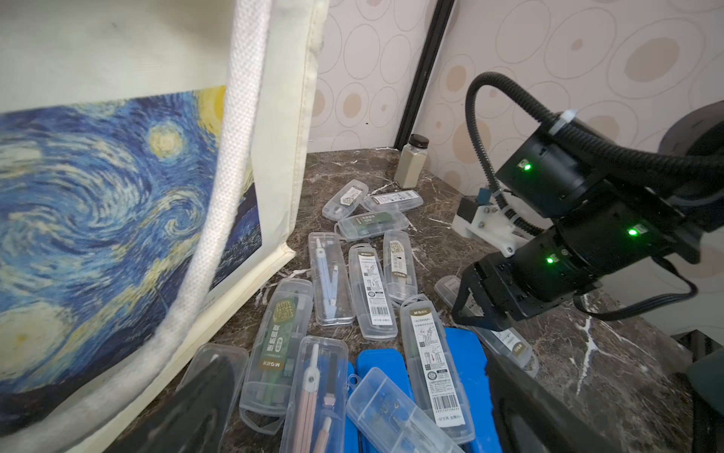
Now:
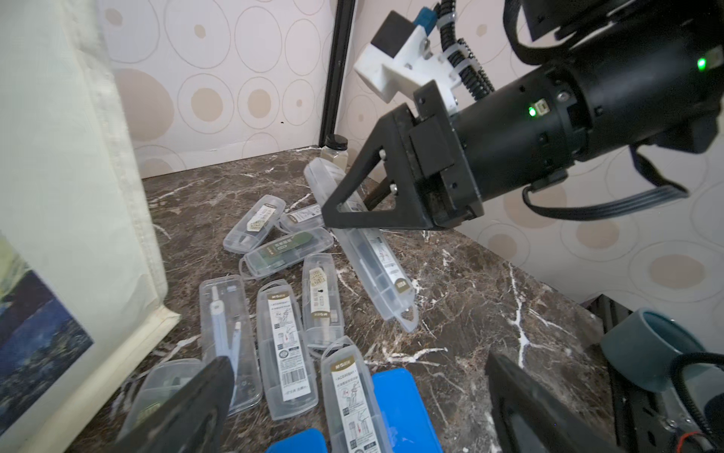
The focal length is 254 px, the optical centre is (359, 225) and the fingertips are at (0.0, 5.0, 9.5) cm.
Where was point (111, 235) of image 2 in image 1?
[282, 175]
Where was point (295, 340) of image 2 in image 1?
[379, 287]
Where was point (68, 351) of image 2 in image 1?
[253, 243]
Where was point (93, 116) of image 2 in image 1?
[300, 92]
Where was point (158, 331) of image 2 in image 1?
[282, 259]
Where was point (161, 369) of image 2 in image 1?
[286, 283]
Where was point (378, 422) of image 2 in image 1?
[448, 358]
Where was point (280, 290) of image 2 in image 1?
[367, 250]
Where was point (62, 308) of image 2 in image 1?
[257, 214]
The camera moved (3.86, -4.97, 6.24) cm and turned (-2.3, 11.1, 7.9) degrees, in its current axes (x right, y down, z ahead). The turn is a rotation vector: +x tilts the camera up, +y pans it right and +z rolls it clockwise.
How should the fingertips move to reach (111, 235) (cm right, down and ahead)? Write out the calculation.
Same point in image 1: (282, 175)
Lens distortion: small
With the camera's turn undone = (282, 175) rotated by (2.3, -11.1, -7.9) degrees = (216, 175)
Parallax in x = 216 − 111 = 105 px
Pixels from centre = 216 − 359 = -143 px
Depth = (focal length × move right − pixels from centre × move ahead) / parallax = (254 × 3.86 − (-143) × 6.24) / 105 = (980.44 − (-892.32)) / 105 = 1872.76 / 105 = 17.8 cm
Right of the camera = (x − centre x) × depth / focal length = (111 − 359) × 17.8 / 254 = -17.4 cm
Down from the camera = (y − centre y) × depth / focal length = (235 − 225) × 17.8 / 254 = 0.7 cm
Offset = (right, down, depth) − fingertips = (-17.4, 0.7, 17.8) − (0.0, 5.0, 9.5) = (-17.4, -4.3, 8.3) cm
Between the fingers? no
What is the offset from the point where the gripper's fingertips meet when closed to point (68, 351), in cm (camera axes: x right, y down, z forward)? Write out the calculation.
Same point in image 1: (253, 243)
Lens distortion: small
With the camera's turn undone = (253, 243) rotated by (2.3, -11.1, -7.9) degrees = (193, 254)
Parallax in x = 193 − 68 = 125 px
Pixels from centre = 193 − 359 = -166 px
Depth = (focal length × move right − pixels from centre × move ahead) / parallax = (254 × 3.86 − (-166) × 6.24) / 125 = (980.44 − (-1035.84)) / 125 = 2016.28 / 125 = 16.1 cm
Right of the camera ≈ -18.6 cm
Down from the camera ≈ 7.5 cm
Offset = (right, down, depth) − fingertips = (-18.6, 7.5, 16.1) − (0.0, 5.0, 9.5) = (-18.6, 2.5, 6.6) cm
Between the fingers? no
